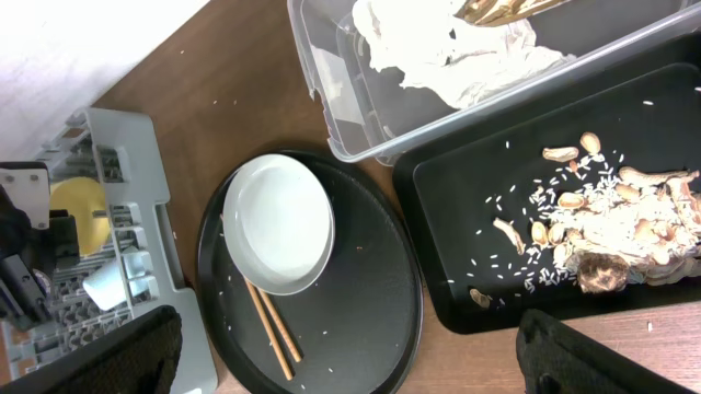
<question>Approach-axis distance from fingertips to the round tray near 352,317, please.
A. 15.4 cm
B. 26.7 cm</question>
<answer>B. 26.7 cm</answer>
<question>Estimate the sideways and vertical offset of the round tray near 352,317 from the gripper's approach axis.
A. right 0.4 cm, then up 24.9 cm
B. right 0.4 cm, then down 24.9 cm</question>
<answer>B. right 0.4 cm, then down 24.9 cm</answer>
